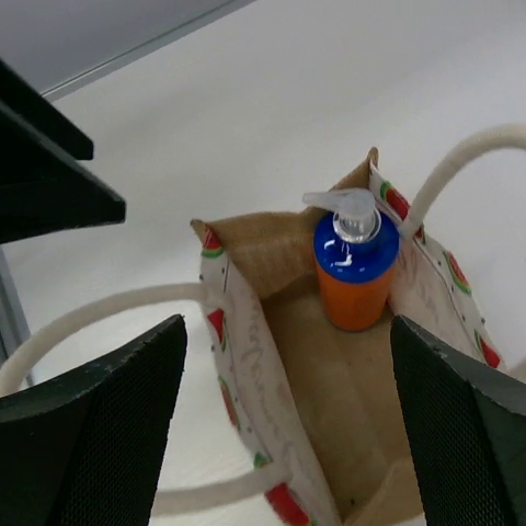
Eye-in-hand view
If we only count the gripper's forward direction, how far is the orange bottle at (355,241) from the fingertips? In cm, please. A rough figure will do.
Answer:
10 centimetres
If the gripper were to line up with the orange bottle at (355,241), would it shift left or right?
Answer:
right
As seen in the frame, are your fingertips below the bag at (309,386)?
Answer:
no
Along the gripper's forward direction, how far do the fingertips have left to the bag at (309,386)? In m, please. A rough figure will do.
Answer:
0.08 metres
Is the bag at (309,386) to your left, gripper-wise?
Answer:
no
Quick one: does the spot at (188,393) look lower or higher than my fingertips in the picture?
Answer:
lower
